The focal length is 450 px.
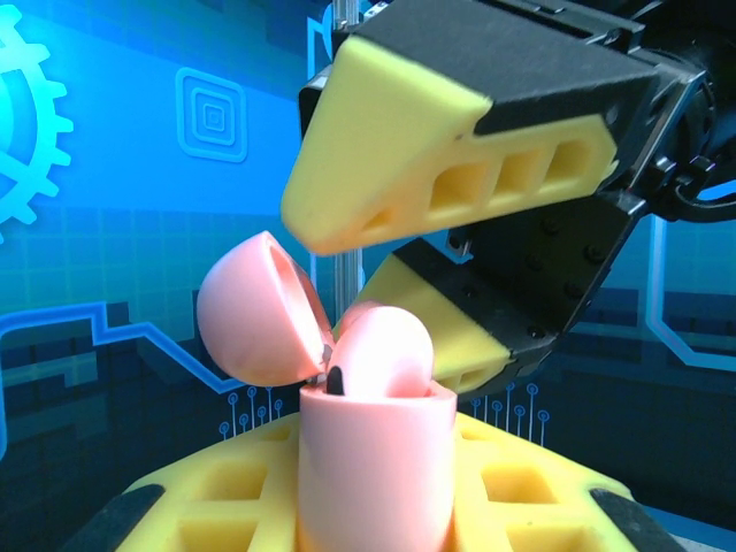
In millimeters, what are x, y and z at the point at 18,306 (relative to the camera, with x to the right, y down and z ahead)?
(-353, 31, 447)

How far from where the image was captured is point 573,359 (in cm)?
65.5

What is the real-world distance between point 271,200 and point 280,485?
685mm

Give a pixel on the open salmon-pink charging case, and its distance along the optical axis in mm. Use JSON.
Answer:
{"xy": [374, 460], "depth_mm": 59}

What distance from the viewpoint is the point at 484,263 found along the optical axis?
16.5cm

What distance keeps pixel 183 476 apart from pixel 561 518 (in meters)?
0.058

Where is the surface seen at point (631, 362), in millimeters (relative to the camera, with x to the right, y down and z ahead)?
(364, 121, 612)

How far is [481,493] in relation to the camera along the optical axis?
0.222ft

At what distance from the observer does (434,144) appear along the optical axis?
0.070 metres

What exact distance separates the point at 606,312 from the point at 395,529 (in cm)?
65.8

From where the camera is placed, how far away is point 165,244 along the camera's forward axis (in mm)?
575

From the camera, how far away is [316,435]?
63mm

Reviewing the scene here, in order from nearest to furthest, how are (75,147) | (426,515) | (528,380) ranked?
(426,515)
(75,147)
(528,380)

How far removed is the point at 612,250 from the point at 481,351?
0.048m

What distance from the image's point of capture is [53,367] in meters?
0.474

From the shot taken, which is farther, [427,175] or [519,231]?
[519,231]

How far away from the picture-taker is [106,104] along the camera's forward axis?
509 mm

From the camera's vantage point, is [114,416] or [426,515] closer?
[426,515]
